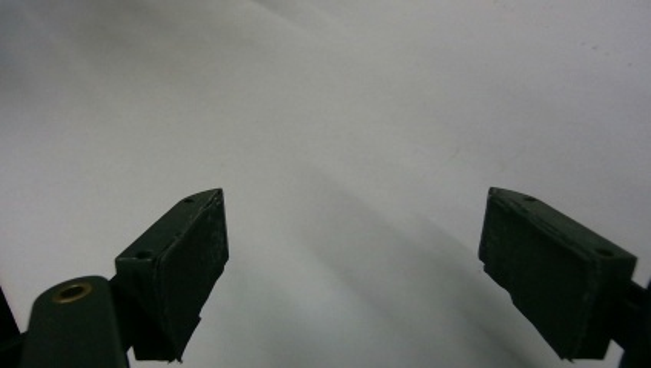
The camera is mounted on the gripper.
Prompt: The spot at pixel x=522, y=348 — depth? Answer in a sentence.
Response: The spot at pixel x=522, y=348 is at a depth of 0.108m.

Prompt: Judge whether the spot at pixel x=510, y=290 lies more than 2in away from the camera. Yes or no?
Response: Yes

